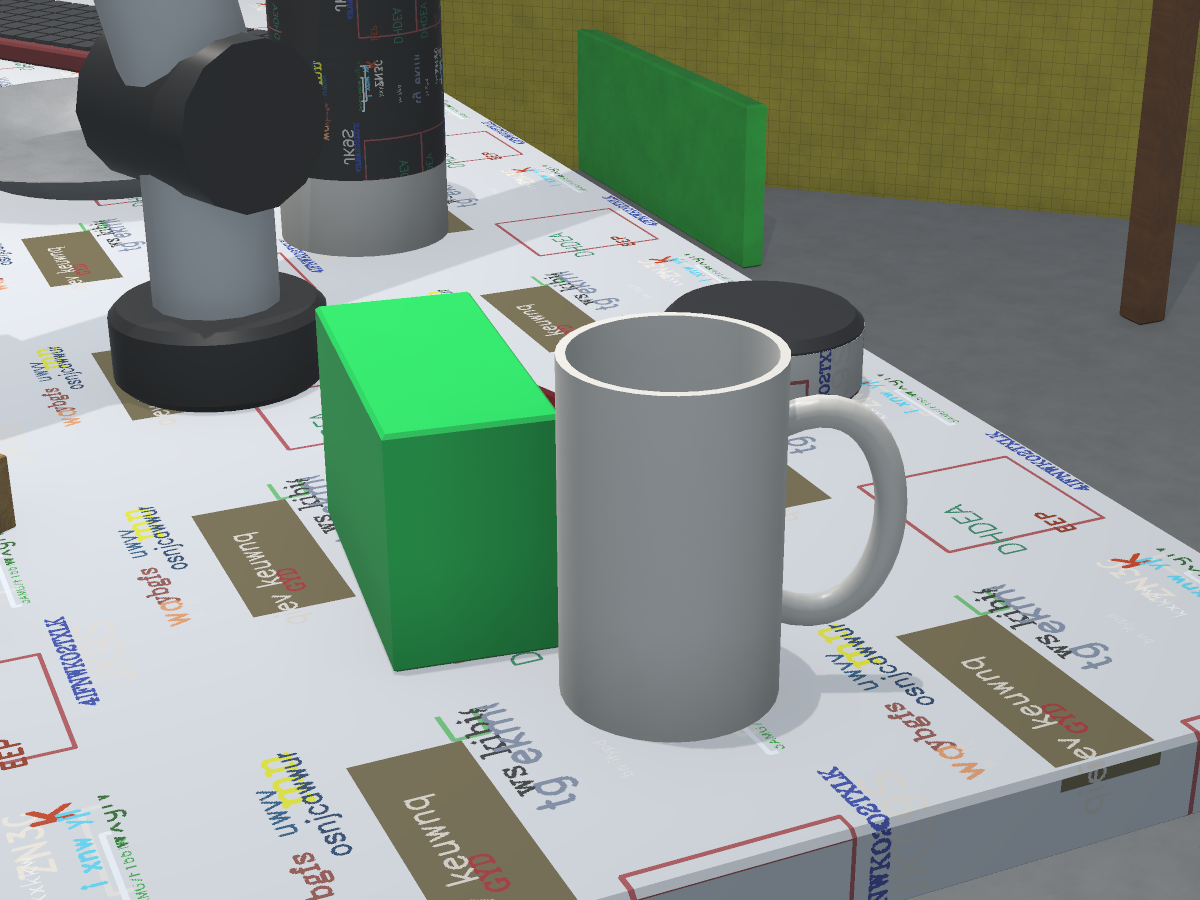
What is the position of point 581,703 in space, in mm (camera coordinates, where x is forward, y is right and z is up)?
(593, -6, -76)

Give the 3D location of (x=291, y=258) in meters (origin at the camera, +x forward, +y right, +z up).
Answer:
(1.006, -0.158, 0.098)

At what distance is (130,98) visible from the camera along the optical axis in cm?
78.4

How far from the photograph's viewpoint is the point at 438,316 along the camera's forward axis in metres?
0.684

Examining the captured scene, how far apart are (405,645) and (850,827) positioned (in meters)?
0.156

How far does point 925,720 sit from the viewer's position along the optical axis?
1.949ft

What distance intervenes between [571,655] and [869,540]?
0.316 feet

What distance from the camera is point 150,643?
2.097 ft

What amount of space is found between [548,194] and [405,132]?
5.45 inches

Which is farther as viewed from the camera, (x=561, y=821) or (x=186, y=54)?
(x=186, y=54)

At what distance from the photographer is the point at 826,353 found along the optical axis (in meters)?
0.797

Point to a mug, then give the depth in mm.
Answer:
(690, 521), 554 mm

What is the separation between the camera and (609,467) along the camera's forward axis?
0.553m

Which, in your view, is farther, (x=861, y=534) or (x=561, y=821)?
(x=861, y=534)

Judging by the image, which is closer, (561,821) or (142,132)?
(561,821)

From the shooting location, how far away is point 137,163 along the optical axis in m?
0.797

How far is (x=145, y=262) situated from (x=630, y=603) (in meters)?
0.515

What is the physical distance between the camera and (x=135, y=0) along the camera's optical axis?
757 mm
